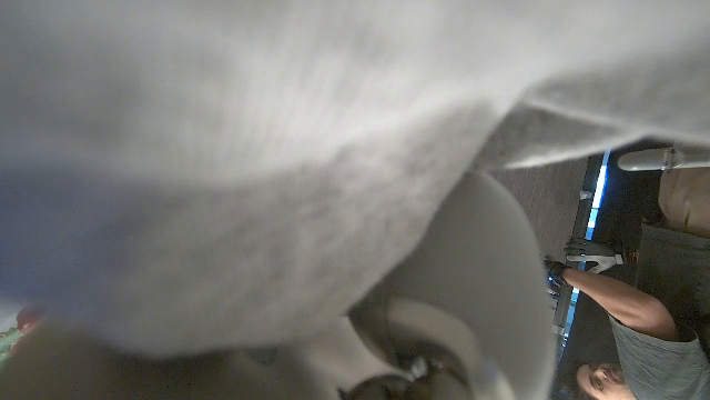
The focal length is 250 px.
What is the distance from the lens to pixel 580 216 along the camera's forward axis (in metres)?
1.444

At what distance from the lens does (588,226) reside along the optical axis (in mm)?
1413

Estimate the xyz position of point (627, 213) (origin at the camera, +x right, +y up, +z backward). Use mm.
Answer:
(1455, -37, -1290)

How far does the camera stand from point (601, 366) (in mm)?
1294

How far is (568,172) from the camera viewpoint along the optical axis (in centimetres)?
147.6

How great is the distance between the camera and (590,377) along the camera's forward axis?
130.6 centimetres

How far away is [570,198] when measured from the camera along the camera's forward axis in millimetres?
1484

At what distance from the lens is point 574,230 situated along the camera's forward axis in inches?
57.85

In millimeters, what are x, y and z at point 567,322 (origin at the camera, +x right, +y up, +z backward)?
(1328, -657, -1502)

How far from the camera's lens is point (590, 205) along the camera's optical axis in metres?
1.406

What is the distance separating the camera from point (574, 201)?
147.7 centimetres
